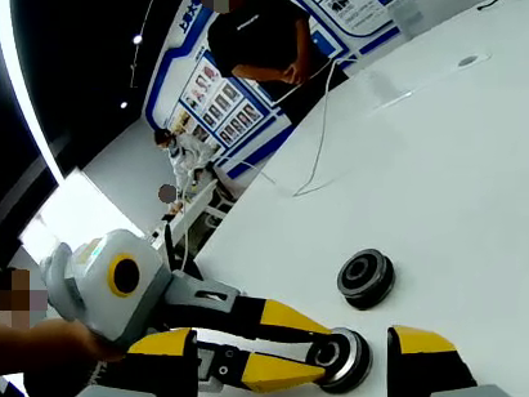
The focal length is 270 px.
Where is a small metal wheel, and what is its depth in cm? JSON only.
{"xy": [366, 276], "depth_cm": 18.0}
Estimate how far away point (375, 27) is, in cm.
175.3
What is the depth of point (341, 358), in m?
0.139
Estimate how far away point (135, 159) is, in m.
3.846
